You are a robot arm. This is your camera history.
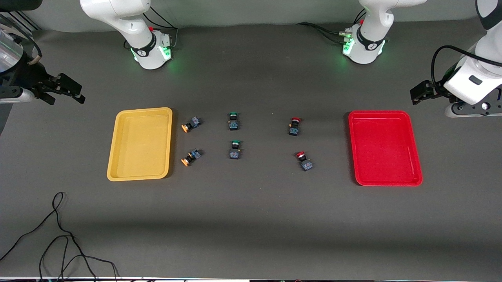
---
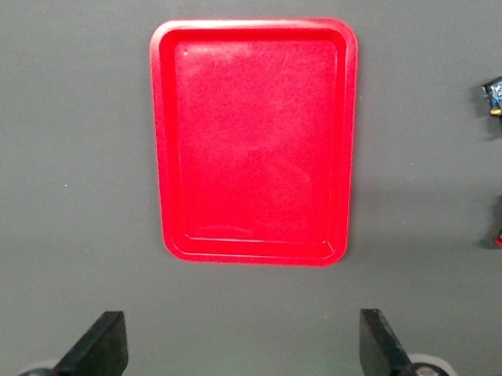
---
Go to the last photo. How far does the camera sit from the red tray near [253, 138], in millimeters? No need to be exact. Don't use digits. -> five hundred sixty-one millimetres
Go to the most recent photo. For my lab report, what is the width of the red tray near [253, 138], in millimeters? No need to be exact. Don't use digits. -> two hundred sixty-eight millimetres
